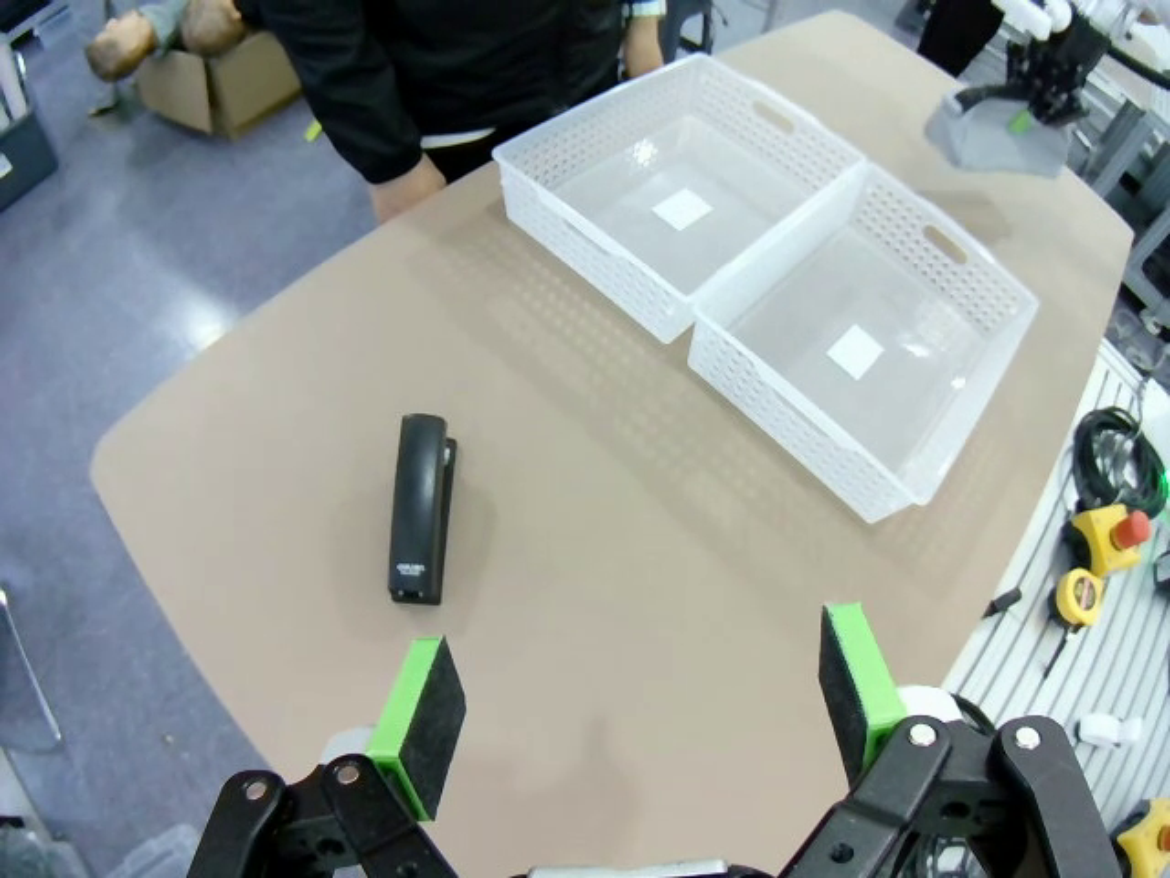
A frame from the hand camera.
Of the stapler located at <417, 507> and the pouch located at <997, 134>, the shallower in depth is the stapler.
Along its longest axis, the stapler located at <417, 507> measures 4.6 in.
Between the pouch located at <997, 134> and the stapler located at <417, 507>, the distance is 27.5 in.
